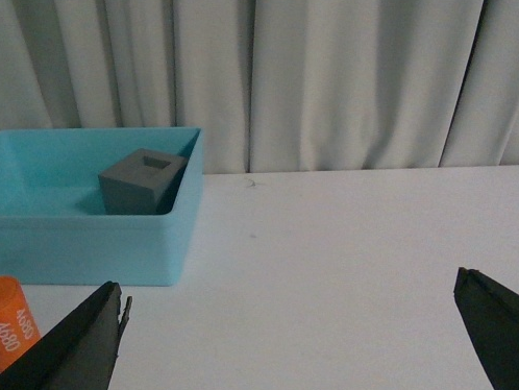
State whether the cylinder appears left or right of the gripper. left
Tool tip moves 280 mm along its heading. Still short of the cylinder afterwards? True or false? false
